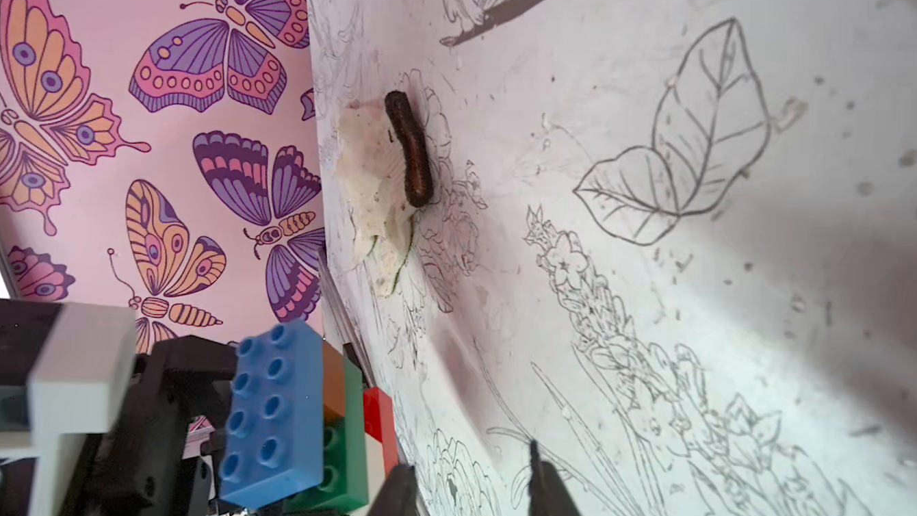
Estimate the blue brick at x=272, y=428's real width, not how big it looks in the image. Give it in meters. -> A grasp on the blue brick at x=272, y=428 requires a jaw opening of about 0.038 meters.
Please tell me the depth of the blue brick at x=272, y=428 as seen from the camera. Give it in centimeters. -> From where the picture was taken, the blue brick at x=272, y=428 is about 18.0 centimeters away.
